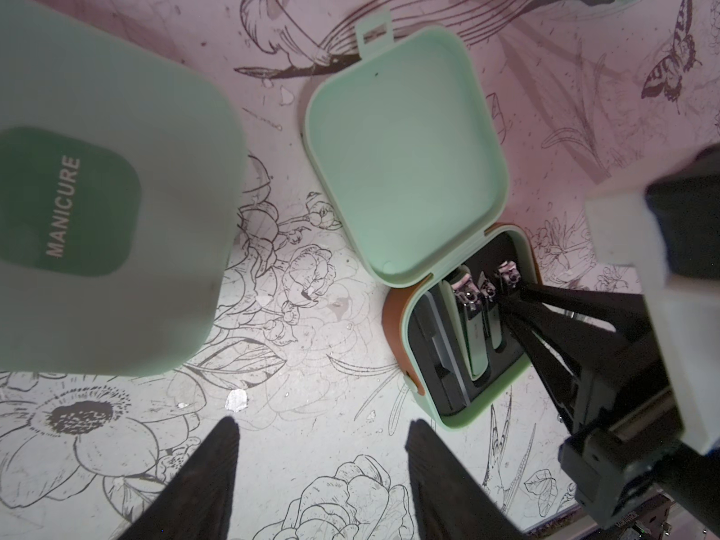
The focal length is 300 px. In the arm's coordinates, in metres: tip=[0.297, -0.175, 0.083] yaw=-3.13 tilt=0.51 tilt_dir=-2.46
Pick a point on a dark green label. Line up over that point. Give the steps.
Dark green label: at (59, 188)
Spot straight below the gripper: (271, 346)
Gap right in the image ≈ -0.072 m
Gap up in the image ≈ 0.073 m
Image right, in the arm's axes = (cos(yaw), sin(yaw)) = (cos(-3.13), sin(-3.13)) = (-1.000, -0.012)
Image up, in the arm's axes = (-sin(yaw), cos(yaw)) = (0.012, -1.000)
Move = gap right · image right + gap up · image up = -0.072 · (-1.000, -0.012) + 0.073 · (0.012, -1.000) = (0.073, -0.072) m
New position = tip + move = (0.297, -0.175) + (0.073, -0.072) = (0.370, -0.247) m
Length of the move = √(0.073² + (-0.072)²) = 0.103 m
Already lined up (within 0.02 m)? 0.103 ≥ 0.02, so no
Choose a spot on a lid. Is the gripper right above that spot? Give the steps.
Lid: at (401, 141)
Spot straight below the gripper: (271, 346)
Gap right in the image ≈ 0.075 m
Gap up in the image ≈ 0.101 m
Image right, in the arm's axes = (cos(yaw), sin(yaw)) = (cos(-3.13), sin(-3.13)) = (-1.000, -0.012)
Image up, in the arm's axes = (-sin(yaw), cos(yaw)) = (0.012, -1.000)
Move = gap right · image right + gap up · image up = 0.075 · (-1.000, -0.012) + 0.101 · (0.012, -1.000) = (-0.074, -0.102) m
New position = tip + move = (0.297, -0.175) + (-0.074, -0.102) = (0.223, -0.277) m
Length of the move = √((-0.074)² + (-0.102)²) = 0.126 m
Lined up (within 0.02 m)? 0.126 ≥ 0.02, so no
